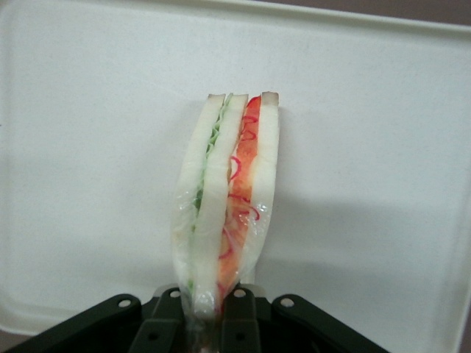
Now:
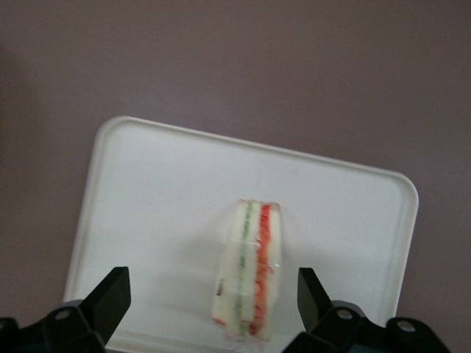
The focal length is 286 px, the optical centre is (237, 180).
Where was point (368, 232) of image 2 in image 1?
[426, 141]
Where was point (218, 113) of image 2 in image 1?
out of view
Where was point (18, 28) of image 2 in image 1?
out of view
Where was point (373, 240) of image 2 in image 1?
[435, 153]
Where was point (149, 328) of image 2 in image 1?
hidden
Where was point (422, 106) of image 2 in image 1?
out of view
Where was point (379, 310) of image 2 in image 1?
[444, 262]
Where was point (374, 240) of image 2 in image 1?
[438, 154]
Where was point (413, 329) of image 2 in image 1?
on the gripper
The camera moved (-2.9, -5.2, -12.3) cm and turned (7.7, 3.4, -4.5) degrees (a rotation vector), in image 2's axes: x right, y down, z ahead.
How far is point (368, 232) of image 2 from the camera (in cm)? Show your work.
Same point in image 1: (426, 141)
Lens distortion: small
With the camera's turn undone = (426, 141) rotated by (-7.7, -3.4, 4.5) degrees = (402, 194)
Disparity in y = 194 - 232 = -38 px
Pixels from centre = 194 - 180 = 14 px
Depth = (focal length * move down - pixels from centre * move ahead) / disparity = (286 * (-5.2) - 14 * (-12.3)) / (-38) = (-1487.2 - (-172.2)) / (-38) = -1315 / (-38) = 34.6 cm
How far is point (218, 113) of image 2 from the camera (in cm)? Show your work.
Same point in image 1: out of view, so can't triangulate
Estimated depth ~ 33.9 cm
